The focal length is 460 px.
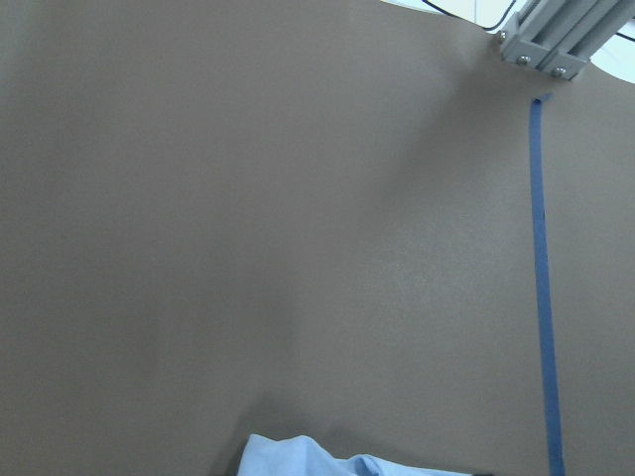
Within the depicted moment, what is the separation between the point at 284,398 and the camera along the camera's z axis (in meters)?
0.24

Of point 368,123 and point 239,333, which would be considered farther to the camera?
point 368,123

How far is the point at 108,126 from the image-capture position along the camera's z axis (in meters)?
0.28

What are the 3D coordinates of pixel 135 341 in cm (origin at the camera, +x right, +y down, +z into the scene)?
(-9.4, 5.2, 23.7)

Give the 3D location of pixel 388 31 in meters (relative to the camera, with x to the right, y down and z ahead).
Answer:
(0.055, -0.165, 0.362)

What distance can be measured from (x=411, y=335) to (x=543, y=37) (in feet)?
0.83

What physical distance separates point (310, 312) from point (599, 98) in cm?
31.9

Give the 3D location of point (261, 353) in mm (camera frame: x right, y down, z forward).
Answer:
(-30, 61, 249)

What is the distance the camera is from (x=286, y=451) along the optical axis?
9.09 inches

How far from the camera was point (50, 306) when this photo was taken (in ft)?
0.77

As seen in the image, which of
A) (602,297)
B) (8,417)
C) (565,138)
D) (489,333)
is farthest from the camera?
(565,138)

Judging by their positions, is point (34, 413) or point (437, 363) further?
point (437, 363)

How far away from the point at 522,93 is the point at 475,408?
0.821 feet

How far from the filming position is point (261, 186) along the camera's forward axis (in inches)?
11.30

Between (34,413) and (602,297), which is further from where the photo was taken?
(602,297)

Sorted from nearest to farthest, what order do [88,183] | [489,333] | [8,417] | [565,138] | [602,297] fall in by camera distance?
[8,417]
[88,183]
[489,333]
[602,297]
[565,138]

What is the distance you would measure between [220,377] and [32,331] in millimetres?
95

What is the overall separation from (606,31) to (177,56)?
1.017 ft

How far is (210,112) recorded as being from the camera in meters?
0.30

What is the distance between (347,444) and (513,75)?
311 mm

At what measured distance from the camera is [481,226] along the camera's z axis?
31.3 cm

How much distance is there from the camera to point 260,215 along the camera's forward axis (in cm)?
28.0

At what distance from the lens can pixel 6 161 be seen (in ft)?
0.84
